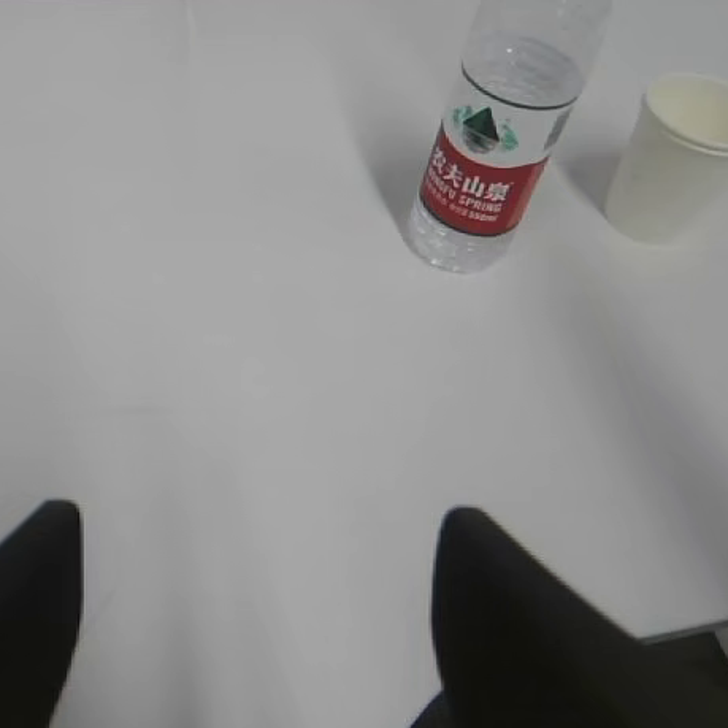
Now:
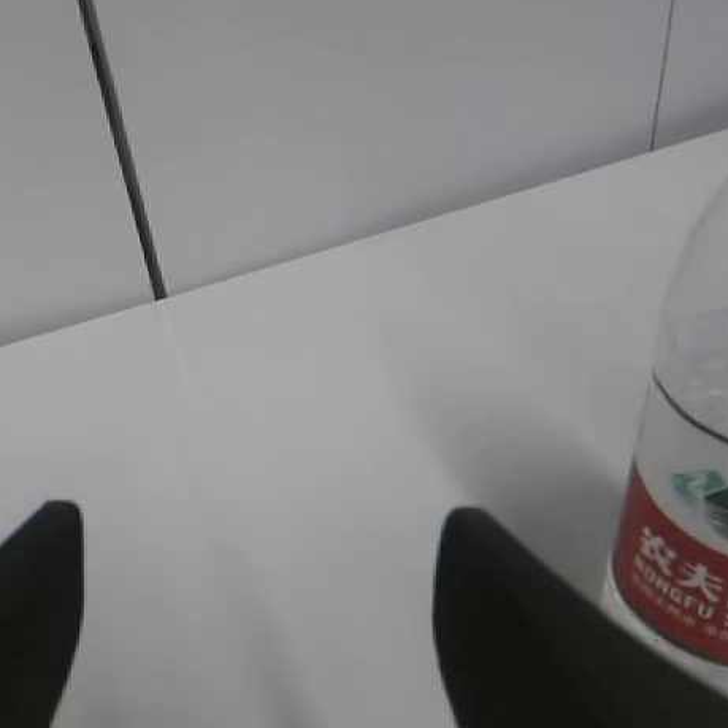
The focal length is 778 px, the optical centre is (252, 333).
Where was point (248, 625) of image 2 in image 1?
[210, 187]
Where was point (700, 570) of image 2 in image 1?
[454, 167]
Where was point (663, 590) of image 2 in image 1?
[437, 184]
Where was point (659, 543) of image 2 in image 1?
[440, 155]
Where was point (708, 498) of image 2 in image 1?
[464, 122]
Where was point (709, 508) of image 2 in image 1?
[464, 128]
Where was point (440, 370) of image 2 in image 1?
[370, 80]
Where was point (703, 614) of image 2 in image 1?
[450, 196]
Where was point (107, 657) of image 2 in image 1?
[123, 185]
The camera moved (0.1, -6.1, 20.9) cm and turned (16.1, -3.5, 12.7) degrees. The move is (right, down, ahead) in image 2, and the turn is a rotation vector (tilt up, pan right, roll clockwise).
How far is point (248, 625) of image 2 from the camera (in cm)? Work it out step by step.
Same point in image 1: (210, 187)
Lens distortion: small
With the camera's turn undone = (210, 187) rotated by (-16.1, 3.5, -12.7) degrees = (251, 413)
Shift in y = 413 - 625 = -212 px
Pixels from centre = 413 - 333 = 80 px
Depth = (focal length * move down - pixels from centre * move ahead) / shift = (778 * (-6.1) - 80 * 20.9) / (-212) = (-4745.8 - 1672) / (-212) = -6417.8 / (-212) = 30.3 cm
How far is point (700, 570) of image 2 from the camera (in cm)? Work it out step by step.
Same point in image 1: (454, 167)
Lens distortion: small
With the camera's turn undone = (454, 167) rotated by (-16.1, 3.5, -12.7) degrees = (482, 341)
Shift in y = 341 - 570 = -229 px
Pixels from centre = 341 - 333 = 8 px
Depth = (focal length * move down - pixels from centre * move ahead) / shift = (778 * (-6.1) - 8 * 20.9) / (-229) = (-4745.8 - 167.2) / (-229) = -4913 / (-229) = 21.5 cm
